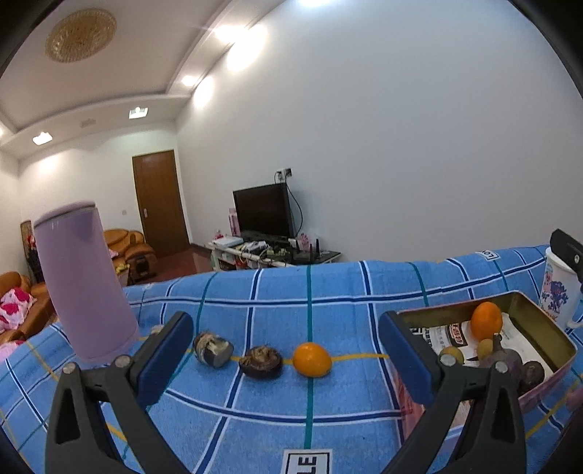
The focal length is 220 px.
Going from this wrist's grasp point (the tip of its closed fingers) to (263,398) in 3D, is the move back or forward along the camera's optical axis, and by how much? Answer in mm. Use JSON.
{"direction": "forward", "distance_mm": 54}

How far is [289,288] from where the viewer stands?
0.31 meters

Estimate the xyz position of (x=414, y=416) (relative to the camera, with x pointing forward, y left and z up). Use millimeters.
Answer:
(105, -92, -119)

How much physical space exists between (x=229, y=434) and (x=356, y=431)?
4.31 inches

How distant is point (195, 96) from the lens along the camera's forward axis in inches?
109.80

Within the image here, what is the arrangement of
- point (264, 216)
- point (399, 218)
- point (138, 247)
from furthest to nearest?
1. point (138, 247)
2. point (264, 216)
3. point (399, 218)

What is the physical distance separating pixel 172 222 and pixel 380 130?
404.4cm

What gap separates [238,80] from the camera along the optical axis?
1909mm

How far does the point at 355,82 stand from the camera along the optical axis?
1.08m

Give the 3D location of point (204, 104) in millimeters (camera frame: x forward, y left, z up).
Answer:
(2589, 1167, 2100)

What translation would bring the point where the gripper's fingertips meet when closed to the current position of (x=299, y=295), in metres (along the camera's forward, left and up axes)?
(0.166, -0.019, -0.028)

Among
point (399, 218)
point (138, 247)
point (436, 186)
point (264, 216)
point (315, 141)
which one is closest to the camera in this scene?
point (436, 186)

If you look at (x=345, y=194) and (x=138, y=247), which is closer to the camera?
(x=345, y=194)

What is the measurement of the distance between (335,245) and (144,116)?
417.7cm

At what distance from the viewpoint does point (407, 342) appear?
0.08 metres

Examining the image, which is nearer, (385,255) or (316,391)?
(316,391)

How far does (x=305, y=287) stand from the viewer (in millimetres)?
304

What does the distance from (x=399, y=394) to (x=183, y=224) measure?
15.092ft

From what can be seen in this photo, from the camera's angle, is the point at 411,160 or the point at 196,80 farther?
the point at 196,80

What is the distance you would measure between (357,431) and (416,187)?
4.111 ft

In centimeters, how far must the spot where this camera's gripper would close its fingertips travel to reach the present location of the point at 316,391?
12.2

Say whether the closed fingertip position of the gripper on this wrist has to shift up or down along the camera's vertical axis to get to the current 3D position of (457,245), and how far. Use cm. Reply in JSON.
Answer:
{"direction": "up", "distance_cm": 5.9}

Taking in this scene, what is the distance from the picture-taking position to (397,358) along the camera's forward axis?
8.2 cm

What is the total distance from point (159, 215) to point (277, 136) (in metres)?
3.17

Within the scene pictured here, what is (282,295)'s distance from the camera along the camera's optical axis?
0.30 m

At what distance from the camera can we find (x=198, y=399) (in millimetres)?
181

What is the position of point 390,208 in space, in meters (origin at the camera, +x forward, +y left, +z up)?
(1.227, -0.634, 0.249)
